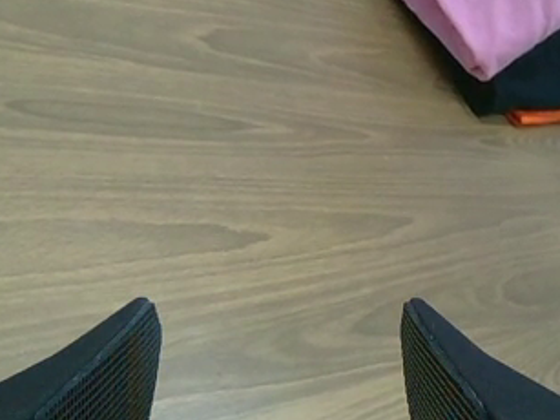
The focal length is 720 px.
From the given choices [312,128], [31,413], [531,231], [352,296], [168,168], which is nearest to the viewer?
[31,413]

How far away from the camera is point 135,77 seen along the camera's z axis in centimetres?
41.9

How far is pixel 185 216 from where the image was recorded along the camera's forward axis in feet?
1.251

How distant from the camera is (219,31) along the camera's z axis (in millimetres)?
492

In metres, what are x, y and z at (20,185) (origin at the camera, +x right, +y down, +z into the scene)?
(-0.120, -0.011, 0.334)

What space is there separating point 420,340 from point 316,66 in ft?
1.421

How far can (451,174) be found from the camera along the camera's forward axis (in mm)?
565

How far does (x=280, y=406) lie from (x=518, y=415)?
0.895 feet

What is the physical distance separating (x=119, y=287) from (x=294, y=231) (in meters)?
0.125

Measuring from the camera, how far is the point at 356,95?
1.796 feet

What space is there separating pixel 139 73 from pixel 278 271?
0.465ft

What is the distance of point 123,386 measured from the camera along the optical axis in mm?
121

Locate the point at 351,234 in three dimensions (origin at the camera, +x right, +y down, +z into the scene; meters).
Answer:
(0.045, 0.016, 0.452)

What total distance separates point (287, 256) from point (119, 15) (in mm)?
180

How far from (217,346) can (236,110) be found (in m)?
0.168

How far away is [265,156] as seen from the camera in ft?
1.463

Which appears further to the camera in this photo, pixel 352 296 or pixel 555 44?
pixel 555 44

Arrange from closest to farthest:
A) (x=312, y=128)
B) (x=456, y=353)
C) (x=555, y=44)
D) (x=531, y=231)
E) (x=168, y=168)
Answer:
1. (x=456, y=353)
2. (x=168, y=168)
3. (x=312, y=128)
4. (x=531, y=231)
5. (x=555, y=44)

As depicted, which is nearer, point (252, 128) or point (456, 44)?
point (252, 128)

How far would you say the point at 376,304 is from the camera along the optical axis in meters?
0.428

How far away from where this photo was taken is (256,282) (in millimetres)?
383

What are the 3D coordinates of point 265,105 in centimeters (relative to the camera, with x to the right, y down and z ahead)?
(-0.9, -6.9, 47.5)
